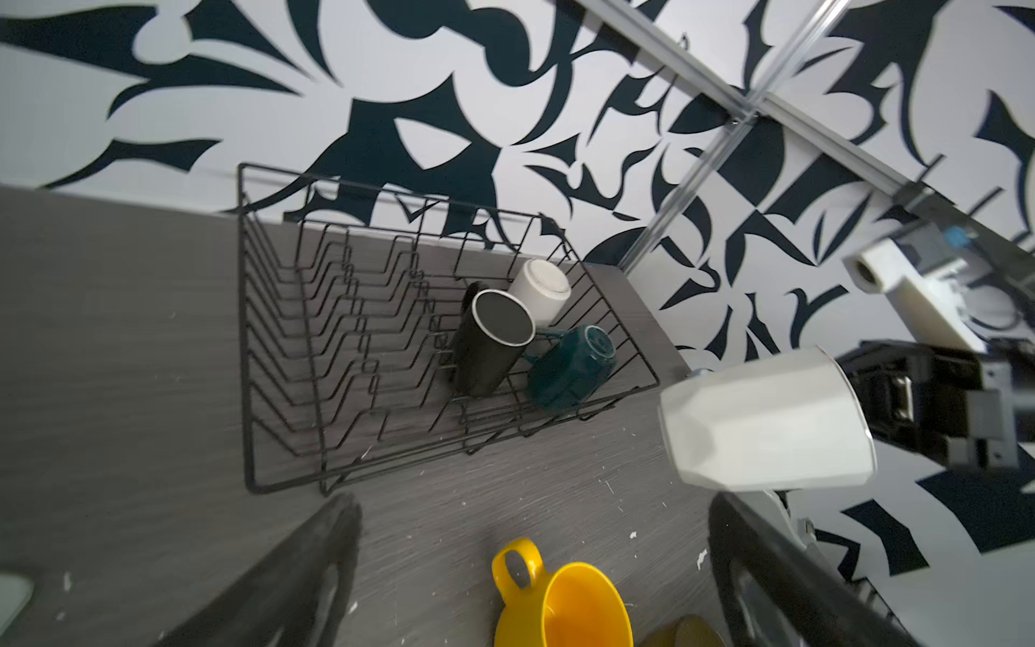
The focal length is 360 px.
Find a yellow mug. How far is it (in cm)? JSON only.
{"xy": [569, 610], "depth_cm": 33.6}
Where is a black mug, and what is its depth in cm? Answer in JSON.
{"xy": [494, 335], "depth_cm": 38.8}
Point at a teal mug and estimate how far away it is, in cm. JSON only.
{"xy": [573, 369], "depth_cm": 43.8}
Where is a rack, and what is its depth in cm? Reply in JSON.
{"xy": [332, 331], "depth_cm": 43.5}
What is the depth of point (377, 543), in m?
0.325
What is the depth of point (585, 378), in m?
0.439
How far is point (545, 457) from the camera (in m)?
0.468
